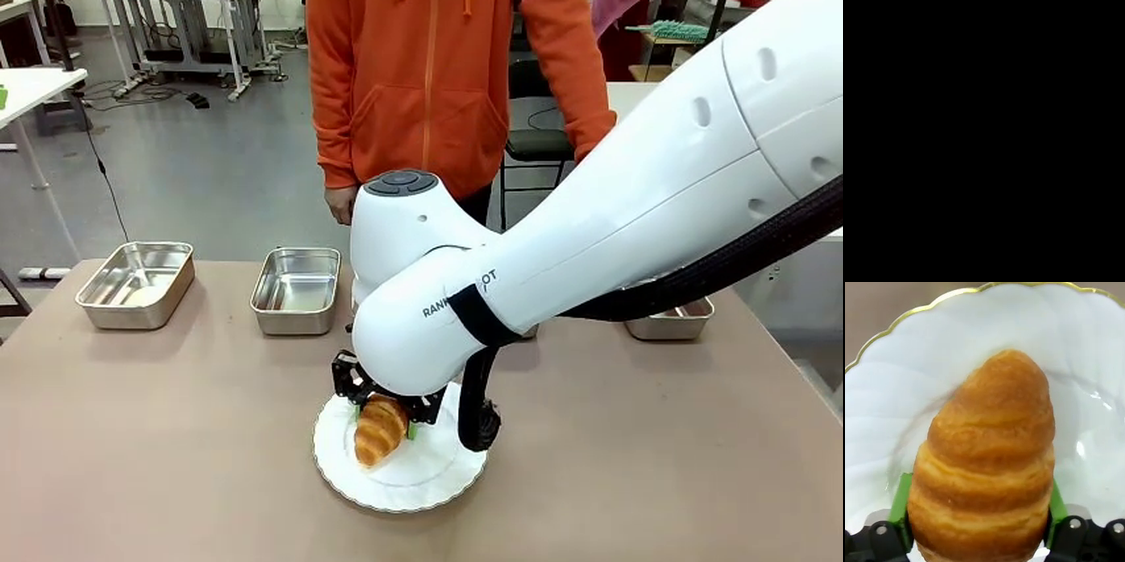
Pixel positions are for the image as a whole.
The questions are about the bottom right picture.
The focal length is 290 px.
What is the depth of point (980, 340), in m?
0.11
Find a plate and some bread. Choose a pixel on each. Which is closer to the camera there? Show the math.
Plate: at (1124, 426), depth ≈ 12.3 cm
Bread: at (983, 465), depth ≈ 10.0 cm
Depths: 10.0 < 12.3
Answer: bread
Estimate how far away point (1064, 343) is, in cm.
10.9
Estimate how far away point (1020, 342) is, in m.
0.11
